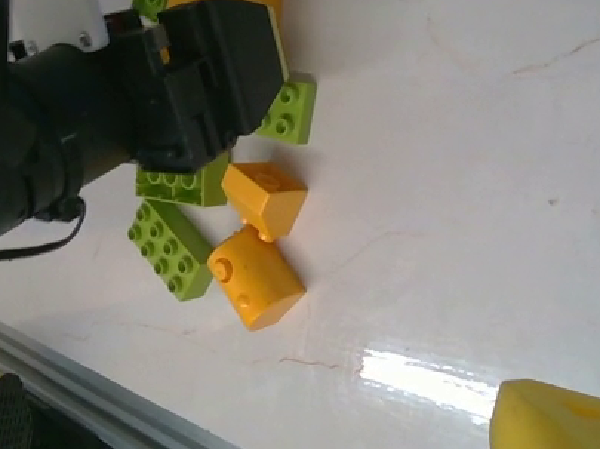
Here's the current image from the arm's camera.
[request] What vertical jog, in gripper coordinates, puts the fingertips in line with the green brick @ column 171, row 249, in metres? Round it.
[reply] Go 0.12m down.
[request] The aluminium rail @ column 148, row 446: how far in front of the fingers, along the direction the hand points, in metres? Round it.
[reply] 0.22m along the approach axis.
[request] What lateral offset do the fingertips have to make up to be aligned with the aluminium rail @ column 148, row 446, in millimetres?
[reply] Just about 76mm left.
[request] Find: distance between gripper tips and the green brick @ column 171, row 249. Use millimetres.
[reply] The gap is 264mm.
